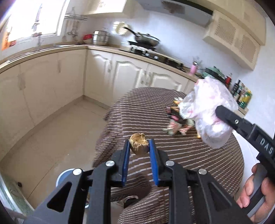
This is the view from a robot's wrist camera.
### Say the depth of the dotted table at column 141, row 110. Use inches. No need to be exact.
13 inches

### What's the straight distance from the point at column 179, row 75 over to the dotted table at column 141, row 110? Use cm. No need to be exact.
77 centimeters

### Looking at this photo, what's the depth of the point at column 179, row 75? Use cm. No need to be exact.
91 centimeters

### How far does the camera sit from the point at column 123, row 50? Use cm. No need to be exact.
106 centimeters

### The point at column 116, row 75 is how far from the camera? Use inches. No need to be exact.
45 inches

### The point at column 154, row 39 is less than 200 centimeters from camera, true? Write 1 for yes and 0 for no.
1

